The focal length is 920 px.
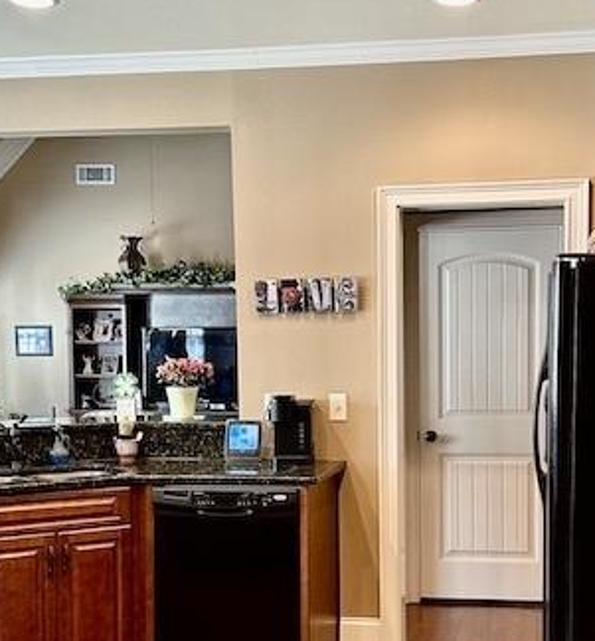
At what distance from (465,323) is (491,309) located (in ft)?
0.49

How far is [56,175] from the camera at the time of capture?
26.8 feet

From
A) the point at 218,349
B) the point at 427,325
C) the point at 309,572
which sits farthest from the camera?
the point at 218,349

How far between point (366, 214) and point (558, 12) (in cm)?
117

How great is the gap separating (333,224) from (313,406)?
805 mm

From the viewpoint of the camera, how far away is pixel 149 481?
3.75m

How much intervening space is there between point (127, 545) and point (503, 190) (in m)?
2.11

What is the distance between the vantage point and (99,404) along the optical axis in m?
7.97

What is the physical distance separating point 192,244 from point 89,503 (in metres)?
4.44

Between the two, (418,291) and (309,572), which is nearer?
(309,572)

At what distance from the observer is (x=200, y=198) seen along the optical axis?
7900mm

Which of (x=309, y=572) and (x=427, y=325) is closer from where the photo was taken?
(x=309, y=572)

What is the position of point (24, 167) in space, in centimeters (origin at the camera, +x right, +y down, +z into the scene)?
(-239, -136, 822)

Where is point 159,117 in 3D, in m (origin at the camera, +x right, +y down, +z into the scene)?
(-0.61, -0.91, 4.12)

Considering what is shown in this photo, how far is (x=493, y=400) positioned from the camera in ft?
15.2

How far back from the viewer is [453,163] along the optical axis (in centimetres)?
387

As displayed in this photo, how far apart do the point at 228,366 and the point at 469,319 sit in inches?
127

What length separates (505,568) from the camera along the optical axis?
4716 millimetres

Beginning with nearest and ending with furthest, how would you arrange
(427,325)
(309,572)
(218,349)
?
(309,572), (427,325), (218,349)

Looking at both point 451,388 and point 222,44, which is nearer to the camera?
point 222,44

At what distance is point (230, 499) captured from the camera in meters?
3.65

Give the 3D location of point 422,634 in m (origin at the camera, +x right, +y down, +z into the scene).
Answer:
(0.59, 1.48, 4.38)

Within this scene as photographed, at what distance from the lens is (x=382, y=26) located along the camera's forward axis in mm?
3594
